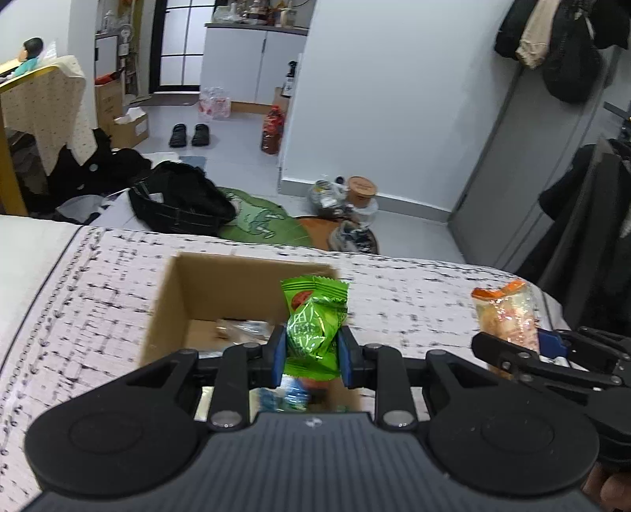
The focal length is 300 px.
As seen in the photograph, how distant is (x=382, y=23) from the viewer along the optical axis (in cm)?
82.8

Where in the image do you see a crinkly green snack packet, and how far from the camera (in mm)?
(314, 327), 140 mm

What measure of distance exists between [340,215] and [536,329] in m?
1.10

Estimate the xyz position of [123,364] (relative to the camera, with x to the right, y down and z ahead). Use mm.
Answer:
(-196, 105, 244)

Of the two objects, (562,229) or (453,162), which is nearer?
(562,229)

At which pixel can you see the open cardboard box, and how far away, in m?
[170,299], 0.233 m

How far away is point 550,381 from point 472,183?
1.46 m

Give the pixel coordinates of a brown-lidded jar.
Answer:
[361, 187]

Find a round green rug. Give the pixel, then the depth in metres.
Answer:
(264, 221), 1.178 metres

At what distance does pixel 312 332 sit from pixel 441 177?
1.42 metres

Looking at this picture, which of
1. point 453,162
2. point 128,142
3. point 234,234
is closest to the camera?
point 234,234

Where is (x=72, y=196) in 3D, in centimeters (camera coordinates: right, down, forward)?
(-103.3, -28.7, 92.4)

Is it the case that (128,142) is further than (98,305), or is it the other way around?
(128,142)

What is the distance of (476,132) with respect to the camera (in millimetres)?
1132

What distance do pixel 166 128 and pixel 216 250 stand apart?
1.84 metres

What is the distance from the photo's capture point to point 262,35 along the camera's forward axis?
1.68 m

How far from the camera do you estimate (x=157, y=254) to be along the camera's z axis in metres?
0.36

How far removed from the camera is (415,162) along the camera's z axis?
127.1 centimetres

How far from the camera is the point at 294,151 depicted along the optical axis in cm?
125.0

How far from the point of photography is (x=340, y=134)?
119.2cm

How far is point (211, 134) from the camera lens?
171.0 centimetres

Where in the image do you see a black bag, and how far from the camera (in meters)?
(182, 201), 0.902 meters
